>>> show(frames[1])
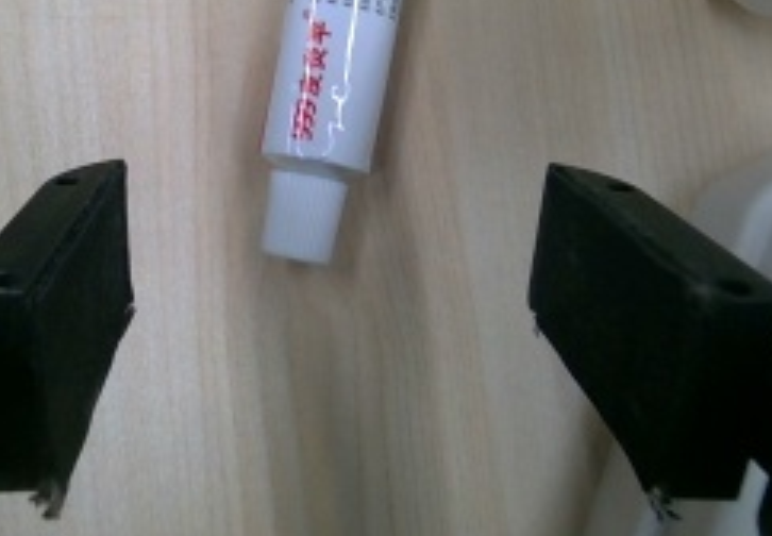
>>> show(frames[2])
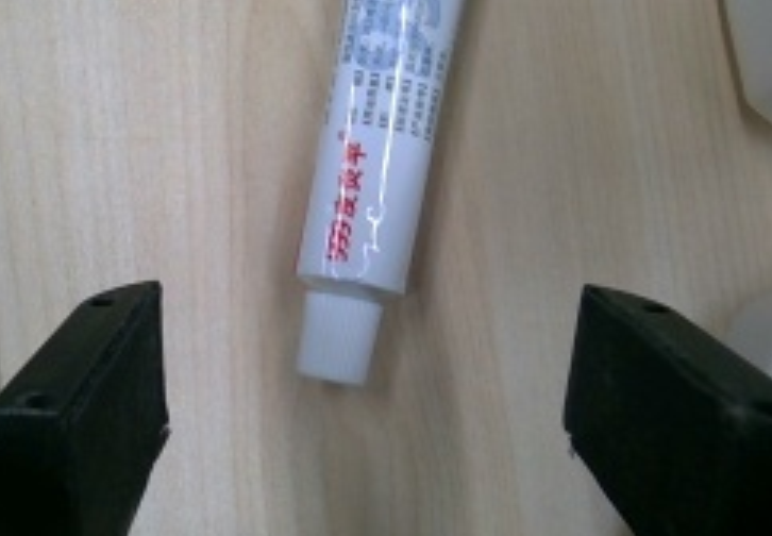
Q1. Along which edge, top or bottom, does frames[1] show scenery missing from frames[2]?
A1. bottom

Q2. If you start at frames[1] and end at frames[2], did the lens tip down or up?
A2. up

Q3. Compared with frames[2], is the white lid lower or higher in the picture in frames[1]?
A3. higher

